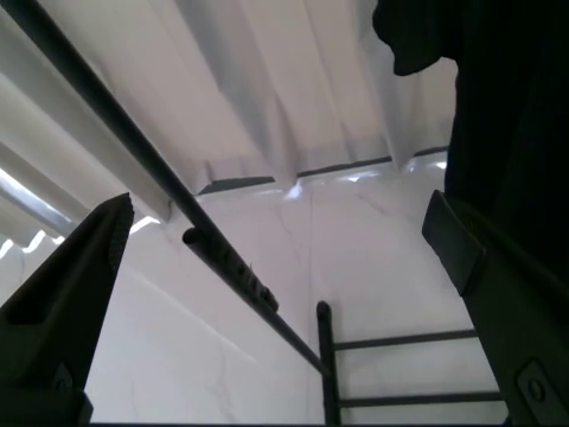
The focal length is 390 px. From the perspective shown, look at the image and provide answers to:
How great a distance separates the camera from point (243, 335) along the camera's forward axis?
119.0cm

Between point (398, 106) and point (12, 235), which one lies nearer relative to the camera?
point (398, 106)

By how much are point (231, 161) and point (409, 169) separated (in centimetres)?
63.4

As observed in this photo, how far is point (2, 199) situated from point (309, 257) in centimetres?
126.0

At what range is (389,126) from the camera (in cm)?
118.5

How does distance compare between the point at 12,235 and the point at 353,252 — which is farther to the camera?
the point at 12,235

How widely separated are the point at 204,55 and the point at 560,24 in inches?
34.81

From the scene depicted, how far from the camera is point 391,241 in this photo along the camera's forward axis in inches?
48.11

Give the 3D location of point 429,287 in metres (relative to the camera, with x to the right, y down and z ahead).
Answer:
(0.403, 0.207, 1.113)

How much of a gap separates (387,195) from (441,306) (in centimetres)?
40.3

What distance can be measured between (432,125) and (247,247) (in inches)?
28.79

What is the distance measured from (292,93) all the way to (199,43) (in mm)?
328

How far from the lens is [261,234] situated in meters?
1.383

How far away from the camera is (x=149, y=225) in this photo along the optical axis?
1546 mm

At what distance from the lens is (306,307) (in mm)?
1182

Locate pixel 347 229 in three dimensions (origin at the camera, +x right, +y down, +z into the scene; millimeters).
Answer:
(205, 53, 1289)

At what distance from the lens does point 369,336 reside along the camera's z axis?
108.4 cm

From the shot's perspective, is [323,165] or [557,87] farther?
[323,165]

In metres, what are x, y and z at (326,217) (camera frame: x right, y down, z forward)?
(0.141, 0.014, 1.336)

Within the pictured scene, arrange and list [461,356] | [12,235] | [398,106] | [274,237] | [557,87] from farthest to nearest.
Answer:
1. [12,235]
2. [274,237]
3. [398,106]
4. [461,356]
5. [557,87]

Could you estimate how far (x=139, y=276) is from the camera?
1424mm

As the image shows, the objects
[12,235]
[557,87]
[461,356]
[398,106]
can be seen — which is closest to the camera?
[557,87]

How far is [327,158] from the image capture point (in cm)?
138.7
